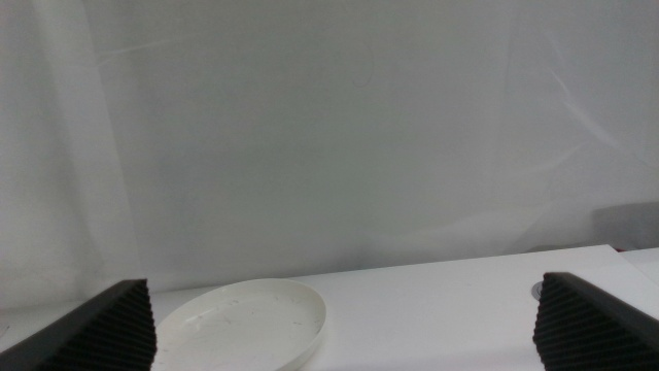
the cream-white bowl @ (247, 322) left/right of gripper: left
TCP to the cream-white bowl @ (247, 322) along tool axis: 33 centimetres
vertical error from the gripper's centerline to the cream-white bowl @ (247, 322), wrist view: down 24 centimetres
